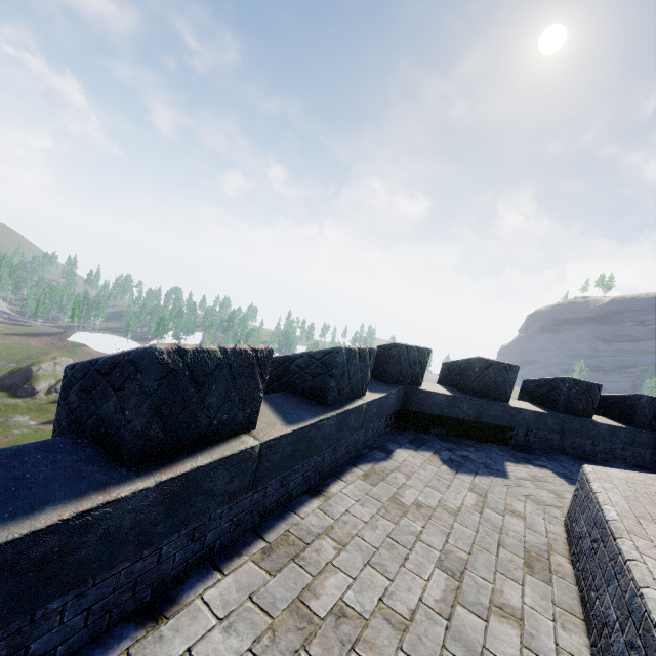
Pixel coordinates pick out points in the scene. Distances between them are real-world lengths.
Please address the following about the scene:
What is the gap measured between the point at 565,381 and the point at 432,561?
7.81 m

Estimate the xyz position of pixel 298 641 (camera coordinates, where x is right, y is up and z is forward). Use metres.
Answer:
(-0.22, -2.41, 2.52)

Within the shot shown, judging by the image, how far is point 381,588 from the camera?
3.17 m

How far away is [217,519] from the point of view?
118 inches

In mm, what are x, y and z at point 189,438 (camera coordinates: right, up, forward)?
(-1173, -930, 2770)

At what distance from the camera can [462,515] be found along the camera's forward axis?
15.7ft

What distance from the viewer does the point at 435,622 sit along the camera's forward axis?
9.65 feet

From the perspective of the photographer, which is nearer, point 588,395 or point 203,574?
point 203,574

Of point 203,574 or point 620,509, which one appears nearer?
point 203,574

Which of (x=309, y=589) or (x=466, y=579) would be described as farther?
(x=466, y=579)

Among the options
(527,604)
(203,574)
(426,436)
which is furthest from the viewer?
(426,436)

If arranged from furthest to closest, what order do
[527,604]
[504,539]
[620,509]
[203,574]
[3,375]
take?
[3,375], [504,539], [620,509], [527,604], [203,574]

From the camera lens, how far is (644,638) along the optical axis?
2314mm

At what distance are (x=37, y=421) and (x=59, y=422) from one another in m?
68.9

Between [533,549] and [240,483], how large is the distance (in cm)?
408

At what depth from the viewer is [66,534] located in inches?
73.0

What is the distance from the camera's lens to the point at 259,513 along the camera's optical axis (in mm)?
3580

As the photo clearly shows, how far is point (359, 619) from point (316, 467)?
1.86m

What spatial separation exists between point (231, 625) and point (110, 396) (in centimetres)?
198

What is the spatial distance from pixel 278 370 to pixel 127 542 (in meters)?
3.23

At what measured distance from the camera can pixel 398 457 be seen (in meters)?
6.20

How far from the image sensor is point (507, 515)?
5.12 metres

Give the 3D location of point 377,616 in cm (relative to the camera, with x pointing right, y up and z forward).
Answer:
(44, -254, 289)
